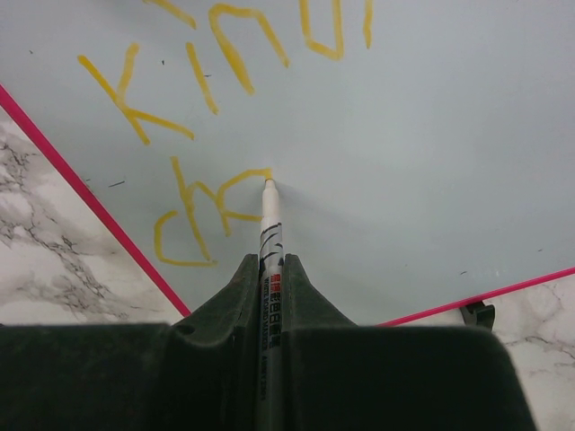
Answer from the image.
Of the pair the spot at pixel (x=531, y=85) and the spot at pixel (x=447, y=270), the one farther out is the spot at pixel (x=447, y=270).
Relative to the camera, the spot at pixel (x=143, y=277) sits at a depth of 31.7 cm.
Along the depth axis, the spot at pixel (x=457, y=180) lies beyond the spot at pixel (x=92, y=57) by 5.2 cm.
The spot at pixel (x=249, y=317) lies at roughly 9.4 cm from the camera.
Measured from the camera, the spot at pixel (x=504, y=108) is 17.1 cm away.
